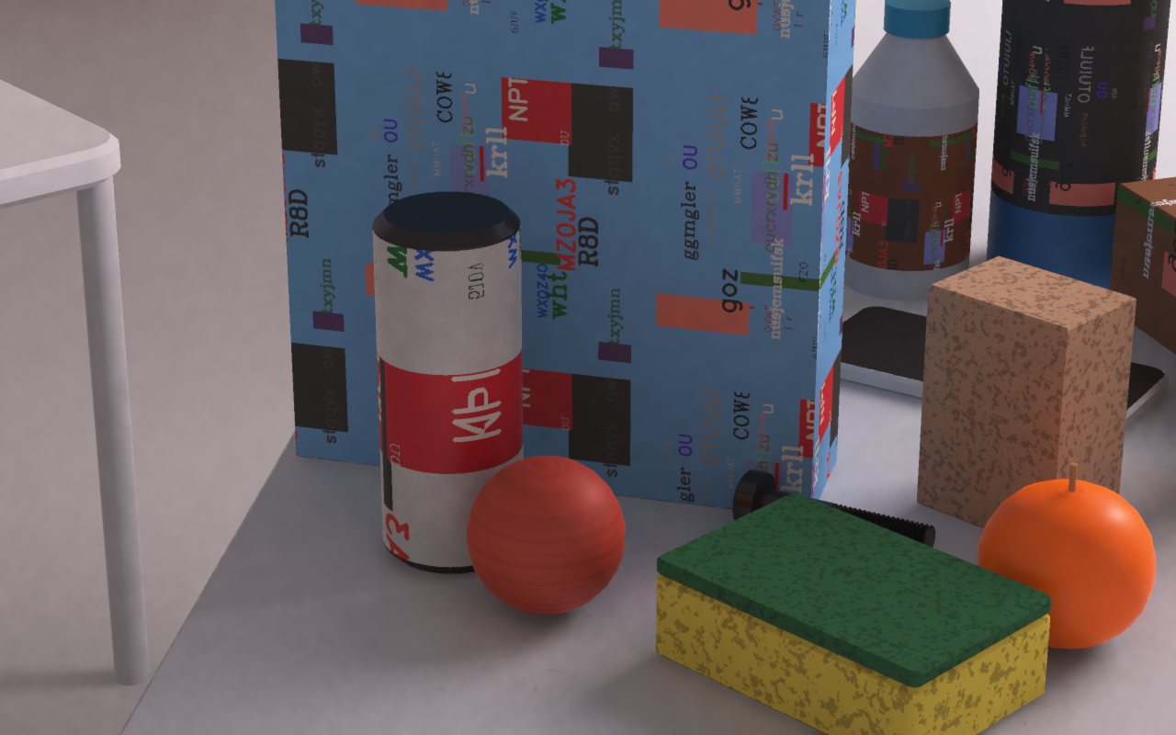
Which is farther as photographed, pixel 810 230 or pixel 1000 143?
pixel 1000 143

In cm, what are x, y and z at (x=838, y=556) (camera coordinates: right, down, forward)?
(8.6, 6.5, 91.1)

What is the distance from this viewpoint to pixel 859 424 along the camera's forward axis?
1.10 meters

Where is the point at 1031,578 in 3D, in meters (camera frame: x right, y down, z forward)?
(0.151, 0.072, 0.902)

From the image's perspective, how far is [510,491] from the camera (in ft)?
3.05

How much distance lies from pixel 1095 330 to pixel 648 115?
0.598 ft

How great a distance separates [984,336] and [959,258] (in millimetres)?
252

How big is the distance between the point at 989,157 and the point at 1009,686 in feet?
1.94

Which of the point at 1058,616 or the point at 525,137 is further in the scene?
the point at 525,137

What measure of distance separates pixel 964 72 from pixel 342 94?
1.102 ft

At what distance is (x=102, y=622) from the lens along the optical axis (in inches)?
88.87

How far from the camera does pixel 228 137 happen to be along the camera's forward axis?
3469mm

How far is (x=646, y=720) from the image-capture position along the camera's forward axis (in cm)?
88.5

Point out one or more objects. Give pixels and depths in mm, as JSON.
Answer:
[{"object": "box", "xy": [1020, 386], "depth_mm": 982}, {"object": "can", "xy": [445, 367], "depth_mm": 944}]

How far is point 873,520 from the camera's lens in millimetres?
986

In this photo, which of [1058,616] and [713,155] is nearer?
[1058,616]

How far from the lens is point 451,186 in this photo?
3.314ft

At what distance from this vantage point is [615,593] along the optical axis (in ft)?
3.17
